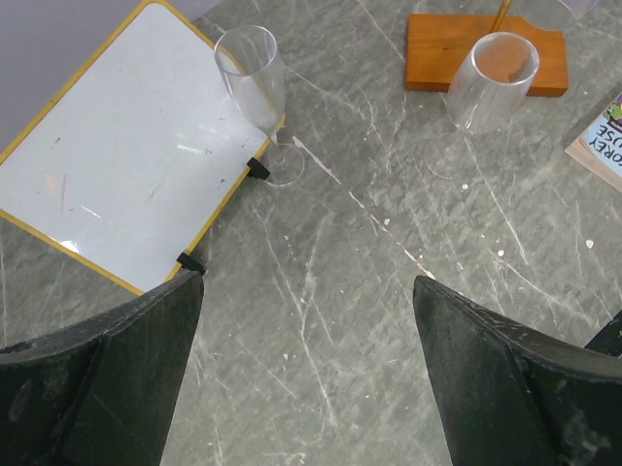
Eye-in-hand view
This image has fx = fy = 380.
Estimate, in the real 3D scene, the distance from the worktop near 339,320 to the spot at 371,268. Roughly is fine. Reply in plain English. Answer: The distance from the worktop near 339,320 to the spot at 371,268 is 74mm.
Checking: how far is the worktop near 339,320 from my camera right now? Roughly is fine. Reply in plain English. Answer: The depth of the worktop near 339,320 is 450mm.
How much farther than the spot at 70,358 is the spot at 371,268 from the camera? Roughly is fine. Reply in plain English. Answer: Behind the spot at 70,358, at a greater camera distance, sits the spot at 371,268, by 394mm.
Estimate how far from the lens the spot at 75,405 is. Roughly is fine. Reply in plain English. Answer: The spot at 75,405 lies at roughly 72mm from the camera.
